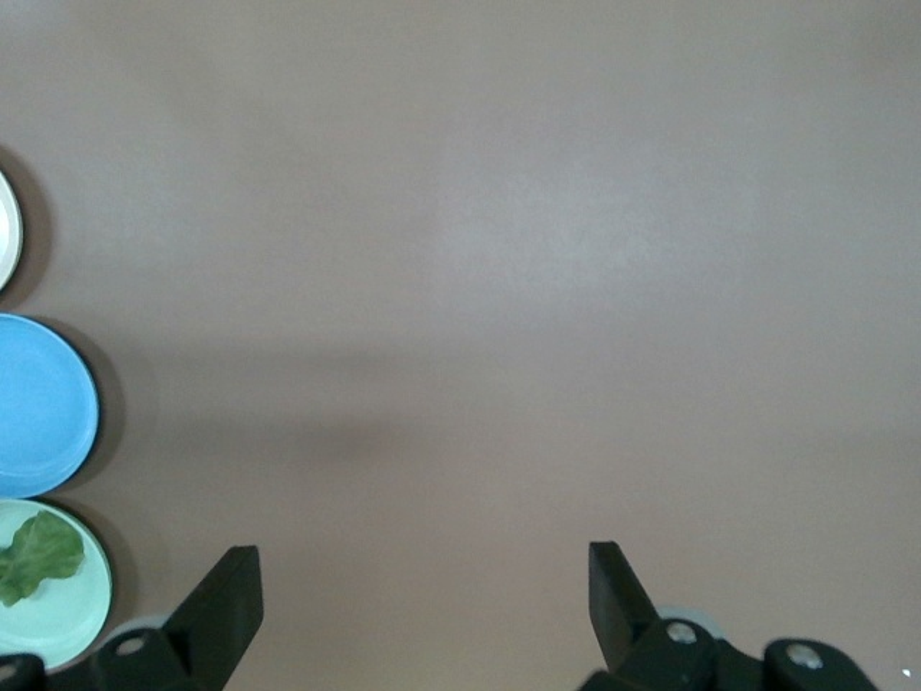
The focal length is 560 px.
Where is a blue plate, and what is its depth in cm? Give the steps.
Pixel: (49, 402)
Edge pixels: (49, 330), (49, 490)
Size in pixels = 490 - 330 = 160 px
True size ≈ 17.2 cm
Depth = focal length × true size / size in pixels = 560 × 17.2 / 160 = 60.2 cm
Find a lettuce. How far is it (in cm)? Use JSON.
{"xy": [46, 550], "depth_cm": 59.8}
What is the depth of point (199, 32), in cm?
56.5
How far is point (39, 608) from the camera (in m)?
0.62
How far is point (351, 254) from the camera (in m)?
0.59
